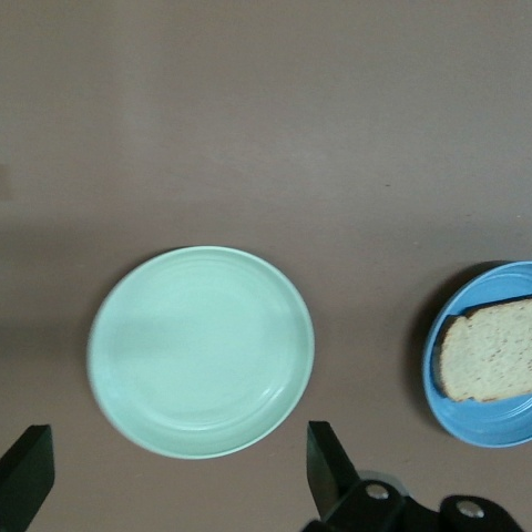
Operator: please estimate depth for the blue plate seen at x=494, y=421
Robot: approximately 17.9 inches
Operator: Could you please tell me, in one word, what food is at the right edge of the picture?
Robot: Bread
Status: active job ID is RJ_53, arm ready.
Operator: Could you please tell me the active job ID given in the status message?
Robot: The active job ID is RJ_53.
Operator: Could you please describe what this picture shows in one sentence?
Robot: A pale green empty plate and a blue plate holding a slice of bread sit on a plain brownish-grey surface, with black gripper parts visible along the bottom edge.
